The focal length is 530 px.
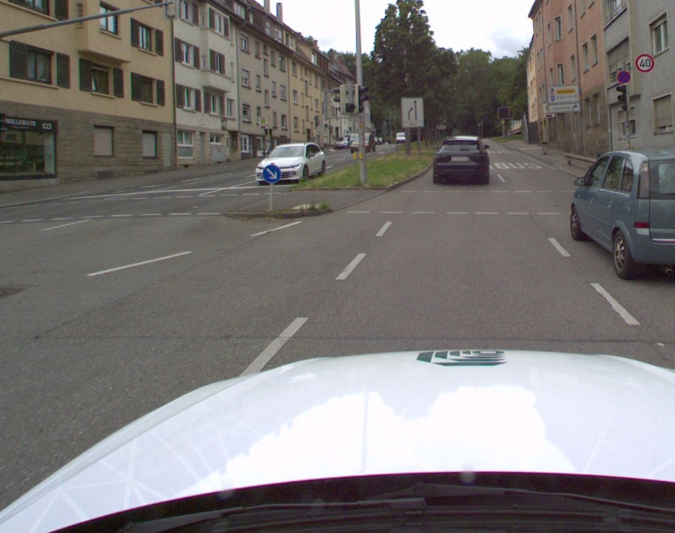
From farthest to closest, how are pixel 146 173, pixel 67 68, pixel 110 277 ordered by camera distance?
pixel 146 173
pixel 67 68
pixel 110 277

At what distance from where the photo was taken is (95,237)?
10703 millimetres

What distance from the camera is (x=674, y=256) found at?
17.0 ft

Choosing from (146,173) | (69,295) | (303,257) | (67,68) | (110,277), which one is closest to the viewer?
(69,295)

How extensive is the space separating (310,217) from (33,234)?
499cm

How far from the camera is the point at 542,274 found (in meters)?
6.50

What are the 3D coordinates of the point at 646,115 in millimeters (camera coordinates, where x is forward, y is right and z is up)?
(17211, 11314, 5208)

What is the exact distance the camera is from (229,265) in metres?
7.77

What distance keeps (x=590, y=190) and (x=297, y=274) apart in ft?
14.3

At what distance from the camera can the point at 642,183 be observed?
17.8 feet

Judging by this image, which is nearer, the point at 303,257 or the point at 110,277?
the point at 110,277

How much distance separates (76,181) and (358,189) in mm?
16846

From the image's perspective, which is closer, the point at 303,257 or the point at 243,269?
the point at 243,269

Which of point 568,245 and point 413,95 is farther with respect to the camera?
point 413,95

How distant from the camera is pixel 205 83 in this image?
3827 centimetres

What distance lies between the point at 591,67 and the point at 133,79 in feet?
81.8

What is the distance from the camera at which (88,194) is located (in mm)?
22078

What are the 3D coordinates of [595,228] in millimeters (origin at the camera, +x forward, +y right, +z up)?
(7167, 3694, 458)

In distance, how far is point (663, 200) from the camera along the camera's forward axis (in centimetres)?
518

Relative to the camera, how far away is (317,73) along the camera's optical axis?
66651 millimetres

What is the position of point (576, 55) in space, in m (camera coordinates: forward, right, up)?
(26.14, 13.16, 11.28)

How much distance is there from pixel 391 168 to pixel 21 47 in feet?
52.3

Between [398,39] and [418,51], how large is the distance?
1694 mm
